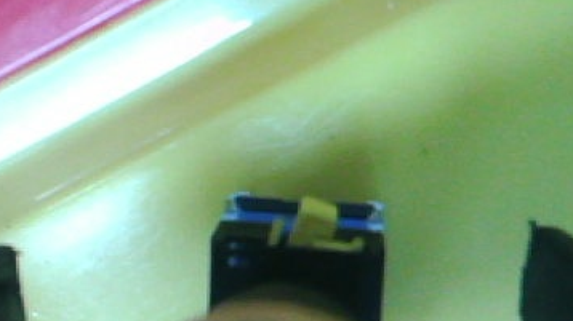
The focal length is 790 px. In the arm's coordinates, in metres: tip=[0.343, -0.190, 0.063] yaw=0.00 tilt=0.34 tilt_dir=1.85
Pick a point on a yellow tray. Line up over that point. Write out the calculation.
Yellow tray: at (530, 26)
Where the gripper would land: (287, 299)
Gap right in the image ≈ 0.045 m
Gap up in the image ≈ 0.041 m
Image right, in the arm's axes = (cos(yaw), sin(yaw)) = (cos(0.00), sin(0.00)) = (1.000, 0.000)
Image up, in the arm's axes = (-sin(yaw), cos(yaw)) = (0.000, 1.000)
Move = gap right × image right + gap up × image up = 0.045 × (1.000, 0.000) + 0.041 × (0.000, 1.000) = (0.045, 0.041) m
Goal = tip + move = (0.343, -0.190) + (0.045, 0.041) = (0.388, -0.149) m
Length of the move = √(0.045² + 0.041²) = 0.061 m
Lined up before moving (within 0.02 m)? 0.061 ≥ 0.02, so no
